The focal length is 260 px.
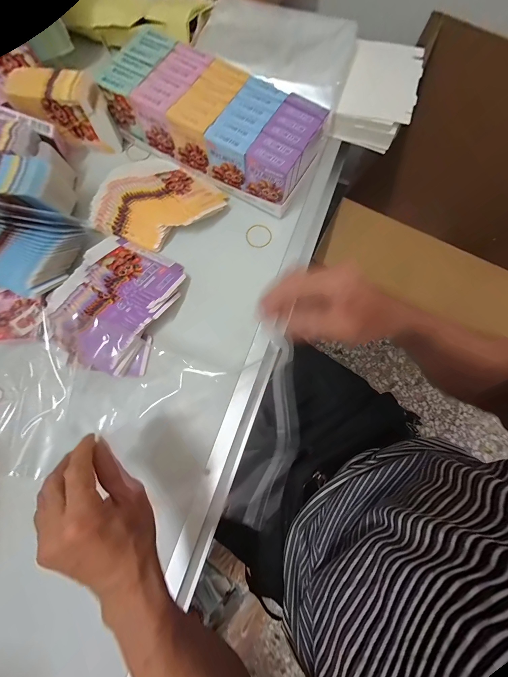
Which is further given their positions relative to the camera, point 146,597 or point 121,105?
point 121,105

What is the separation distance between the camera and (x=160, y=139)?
0.421 m

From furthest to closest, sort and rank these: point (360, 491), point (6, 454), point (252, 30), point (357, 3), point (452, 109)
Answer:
1. point (357, 3)
2. point (452, 109)
3. point (252, 30)
4. point (6, 454)
5. point (360, 491)

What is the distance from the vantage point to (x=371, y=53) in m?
0.524

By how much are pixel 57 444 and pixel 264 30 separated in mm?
742

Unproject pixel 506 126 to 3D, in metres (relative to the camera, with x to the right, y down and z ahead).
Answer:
(0.447, -0.375, 0.457)

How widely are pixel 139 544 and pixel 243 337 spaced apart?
26.1 cm

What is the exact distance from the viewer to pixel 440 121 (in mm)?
556

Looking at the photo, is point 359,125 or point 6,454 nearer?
point 6,454

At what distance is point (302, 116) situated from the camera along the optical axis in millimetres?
374

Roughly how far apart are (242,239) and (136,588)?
1.463 feet

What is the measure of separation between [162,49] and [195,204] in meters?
0.236

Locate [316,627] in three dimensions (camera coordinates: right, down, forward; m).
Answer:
(0.059, 0.275, 0.246)

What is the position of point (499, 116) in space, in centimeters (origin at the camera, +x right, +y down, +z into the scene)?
(43.7, -39.7, 46.1)

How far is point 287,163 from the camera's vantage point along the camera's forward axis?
1.147 feet

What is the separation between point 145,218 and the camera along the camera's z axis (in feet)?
1.353

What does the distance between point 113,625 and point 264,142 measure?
55.1 cm

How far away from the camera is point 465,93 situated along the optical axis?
0.489 metres

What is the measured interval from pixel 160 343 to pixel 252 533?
0.325 m

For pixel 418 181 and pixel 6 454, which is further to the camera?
pixel 418 181

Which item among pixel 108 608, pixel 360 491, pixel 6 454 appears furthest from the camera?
pixel 6 454

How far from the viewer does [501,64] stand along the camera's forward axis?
42.0 cm

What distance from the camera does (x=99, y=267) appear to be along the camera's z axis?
1.224ft
